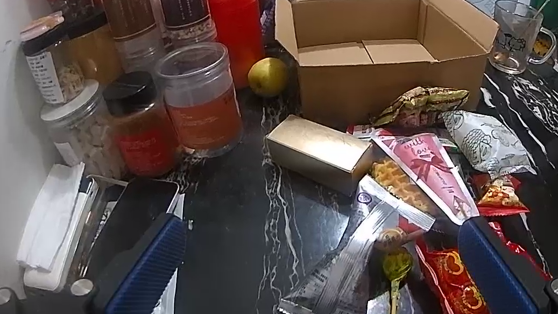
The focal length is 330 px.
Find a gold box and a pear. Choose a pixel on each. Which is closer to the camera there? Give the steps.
Gold box: at (317, 153), depth ≈ 31.5 cm
Pear: at (267, 77), depth ≈ 43.2 cm
Depths: 31.5 < 43.2
Closer: gold box
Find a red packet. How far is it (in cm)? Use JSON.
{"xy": [455, 286], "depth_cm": 20.1}
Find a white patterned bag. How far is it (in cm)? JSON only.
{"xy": [487, 140], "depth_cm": 29.9}
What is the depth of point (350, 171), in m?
0.295
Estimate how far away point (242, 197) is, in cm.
32.2
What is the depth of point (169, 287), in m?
0.238
